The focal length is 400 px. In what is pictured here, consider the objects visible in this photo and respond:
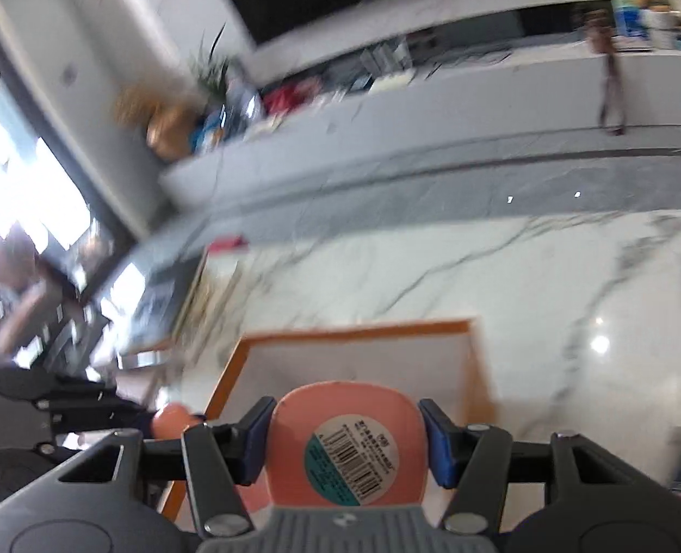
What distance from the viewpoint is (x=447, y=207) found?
4.349 feet

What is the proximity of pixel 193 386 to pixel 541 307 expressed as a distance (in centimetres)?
47.0

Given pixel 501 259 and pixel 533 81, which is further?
pixel 533 81

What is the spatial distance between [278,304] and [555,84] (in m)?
1.397

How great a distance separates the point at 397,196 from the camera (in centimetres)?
149.2

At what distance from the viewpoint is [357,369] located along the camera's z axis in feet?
1.103

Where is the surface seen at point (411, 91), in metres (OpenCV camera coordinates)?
(0.274, -0.741, 1.470)

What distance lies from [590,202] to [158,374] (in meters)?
1.230

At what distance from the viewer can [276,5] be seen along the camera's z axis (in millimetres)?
1522

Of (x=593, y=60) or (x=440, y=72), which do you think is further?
(x=440, y=72)

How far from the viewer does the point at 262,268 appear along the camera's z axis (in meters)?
0.677

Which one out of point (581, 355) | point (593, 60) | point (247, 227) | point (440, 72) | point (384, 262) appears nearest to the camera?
point (581, 355)

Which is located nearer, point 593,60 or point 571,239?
point 571,239

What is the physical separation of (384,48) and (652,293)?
5.282ft

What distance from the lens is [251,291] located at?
25.49 inches

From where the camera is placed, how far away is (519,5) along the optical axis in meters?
1.269

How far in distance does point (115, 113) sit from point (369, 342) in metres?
2.786

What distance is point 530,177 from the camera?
1.259 m

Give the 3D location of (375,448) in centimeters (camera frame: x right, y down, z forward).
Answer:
(1.0, 4.8, 10.4)

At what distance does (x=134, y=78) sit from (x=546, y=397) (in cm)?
288.7

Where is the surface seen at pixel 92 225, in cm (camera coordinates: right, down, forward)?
(-170.7, -38.1, 240.4)

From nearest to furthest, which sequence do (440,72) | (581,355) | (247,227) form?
(581,355)
(440,72)
(247,227)

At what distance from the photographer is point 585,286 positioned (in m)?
0.388
